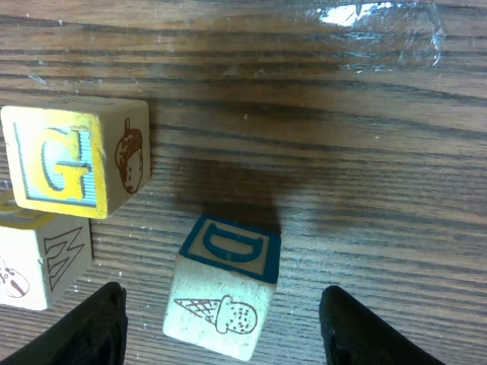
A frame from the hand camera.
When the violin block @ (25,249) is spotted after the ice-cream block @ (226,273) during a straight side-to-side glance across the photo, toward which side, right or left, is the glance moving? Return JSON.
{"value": "left"}
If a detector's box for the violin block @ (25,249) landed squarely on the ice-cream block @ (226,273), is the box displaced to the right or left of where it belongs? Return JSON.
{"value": "right"}
